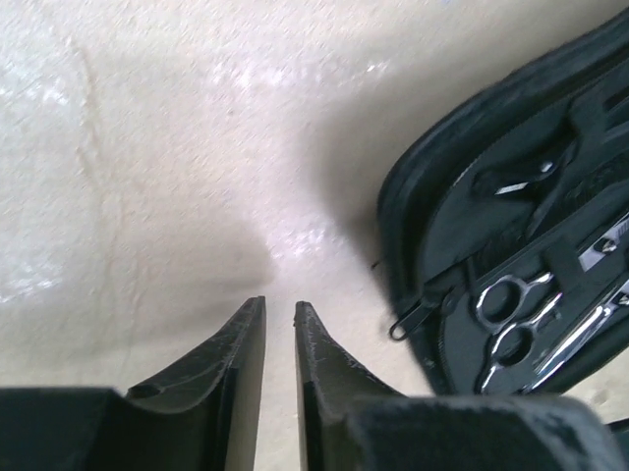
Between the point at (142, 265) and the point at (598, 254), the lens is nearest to the point at (142, 265).
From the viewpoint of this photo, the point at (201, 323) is 16.5 centimetres away.
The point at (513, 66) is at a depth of 17.9 centimetres.
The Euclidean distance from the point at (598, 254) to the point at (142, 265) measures 21.6 centimetres.
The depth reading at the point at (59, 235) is 13.8 centimetres.
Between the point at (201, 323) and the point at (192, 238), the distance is 3.5 centimetres.
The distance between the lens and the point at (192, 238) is 15.4 centimetres.
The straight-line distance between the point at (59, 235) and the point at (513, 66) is 18.8 centimetres.
